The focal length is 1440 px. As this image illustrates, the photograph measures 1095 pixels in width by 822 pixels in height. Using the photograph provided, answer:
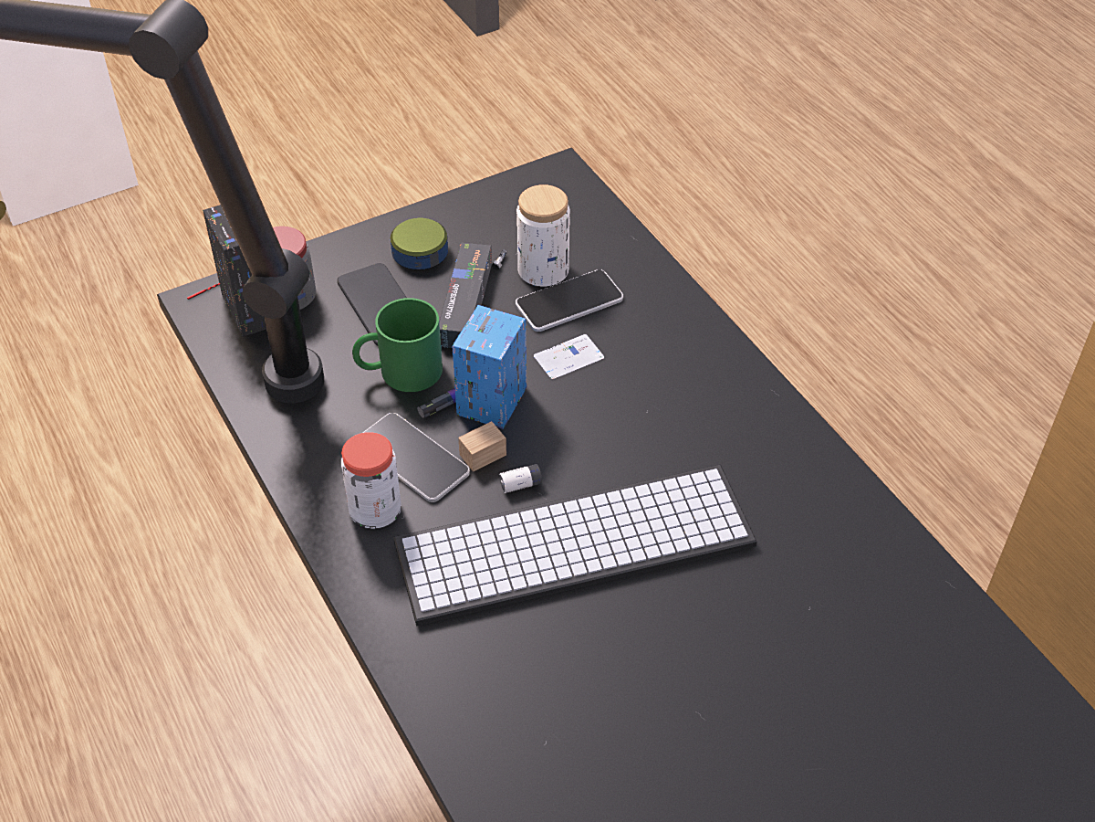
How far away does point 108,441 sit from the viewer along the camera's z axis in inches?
122.51

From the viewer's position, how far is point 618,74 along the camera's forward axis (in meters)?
4.018

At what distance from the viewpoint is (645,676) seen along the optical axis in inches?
65.89

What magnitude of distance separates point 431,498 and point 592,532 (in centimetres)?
21.4

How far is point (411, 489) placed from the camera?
1.857m

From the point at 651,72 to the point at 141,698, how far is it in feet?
7.395

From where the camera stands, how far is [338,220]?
11.812ft

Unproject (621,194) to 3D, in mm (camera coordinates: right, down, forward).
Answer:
(190, -553, 3672)

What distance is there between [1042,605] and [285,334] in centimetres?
128.6

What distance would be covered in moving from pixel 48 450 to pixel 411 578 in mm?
1627

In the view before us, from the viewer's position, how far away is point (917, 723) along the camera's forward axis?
163.3 centimetres

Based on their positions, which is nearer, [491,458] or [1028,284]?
[491,458]

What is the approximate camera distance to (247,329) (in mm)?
2037

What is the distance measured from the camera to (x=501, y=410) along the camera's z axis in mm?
1900

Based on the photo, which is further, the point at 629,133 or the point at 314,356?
the point at 629,133

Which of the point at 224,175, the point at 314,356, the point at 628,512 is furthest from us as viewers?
the point at 314,356

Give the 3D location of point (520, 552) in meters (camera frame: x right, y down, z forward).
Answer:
(-0.033, 0.174, 1.771)
